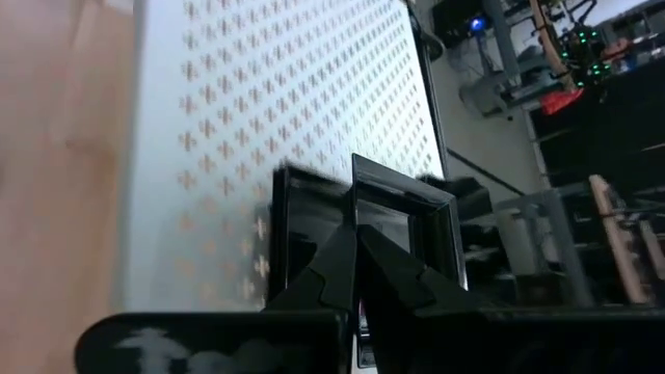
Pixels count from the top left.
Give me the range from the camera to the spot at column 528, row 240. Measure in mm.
2971
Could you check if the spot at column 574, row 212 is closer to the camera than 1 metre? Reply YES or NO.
NO
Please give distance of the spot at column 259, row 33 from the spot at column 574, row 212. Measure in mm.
3216
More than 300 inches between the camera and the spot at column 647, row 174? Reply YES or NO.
NO
